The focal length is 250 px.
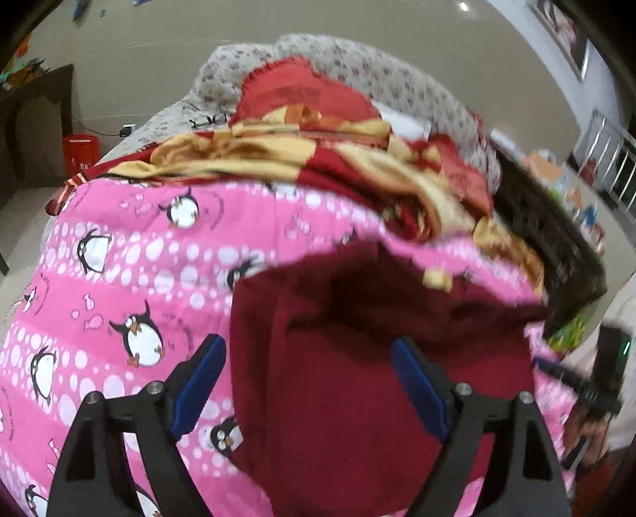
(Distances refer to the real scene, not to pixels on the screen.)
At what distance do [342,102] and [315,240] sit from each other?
0.487m

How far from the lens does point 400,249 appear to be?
282 mm

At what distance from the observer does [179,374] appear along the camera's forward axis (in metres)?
0.075

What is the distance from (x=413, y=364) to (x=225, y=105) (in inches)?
33.10

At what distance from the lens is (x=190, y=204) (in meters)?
0.224

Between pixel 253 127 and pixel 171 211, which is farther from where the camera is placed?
pixel 253 127

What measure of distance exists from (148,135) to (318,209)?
535 millimetres

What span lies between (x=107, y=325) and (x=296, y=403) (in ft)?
0.534

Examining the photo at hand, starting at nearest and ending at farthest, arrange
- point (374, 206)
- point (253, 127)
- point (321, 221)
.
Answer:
point (321, 221) < point (374, 206) < point (253, 127)

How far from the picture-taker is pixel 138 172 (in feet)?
0.822

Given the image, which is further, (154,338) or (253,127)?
(253,127)

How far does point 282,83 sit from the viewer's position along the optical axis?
52.0cm

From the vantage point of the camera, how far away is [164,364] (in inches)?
6.08

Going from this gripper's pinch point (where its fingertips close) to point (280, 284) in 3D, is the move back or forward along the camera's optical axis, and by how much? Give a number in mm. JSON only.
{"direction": "forward", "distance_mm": 59}

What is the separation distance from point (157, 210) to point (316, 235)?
6.78 inches

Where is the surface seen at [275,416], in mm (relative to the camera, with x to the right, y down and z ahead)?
(-22, 101, 147)

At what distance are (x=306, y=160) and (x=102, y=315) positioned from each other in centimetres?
27.7

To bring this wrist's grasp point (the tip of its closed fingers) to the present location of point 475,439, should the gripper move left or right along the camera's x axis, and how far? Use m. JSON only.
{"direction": "right", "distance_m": 0.046}

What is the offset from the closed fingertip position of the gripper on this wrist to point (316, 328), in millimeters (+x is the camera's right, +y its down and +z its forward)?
(8, 11, 62)

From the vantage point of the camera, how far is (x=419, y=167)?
1.458ft

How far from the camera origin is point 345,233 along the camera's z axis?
0.267 meters

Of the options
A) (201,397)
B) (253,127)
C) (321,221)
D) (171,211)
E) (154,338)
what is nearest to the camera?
(201,397)

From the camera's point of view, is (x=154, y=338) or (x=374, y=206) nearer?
(x=154, y=338)

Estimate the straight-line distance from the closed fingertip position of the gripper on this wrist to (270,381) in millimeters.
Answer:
56

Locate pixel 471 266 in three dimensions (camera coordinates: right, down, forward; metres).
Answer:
(0.252, -0.008, 0.313)

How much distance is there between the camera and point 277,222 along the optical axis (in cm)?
24.3

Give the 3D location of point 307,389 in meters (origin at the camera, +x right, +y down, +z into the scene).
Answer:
(0.000, 0.086, 0.163)
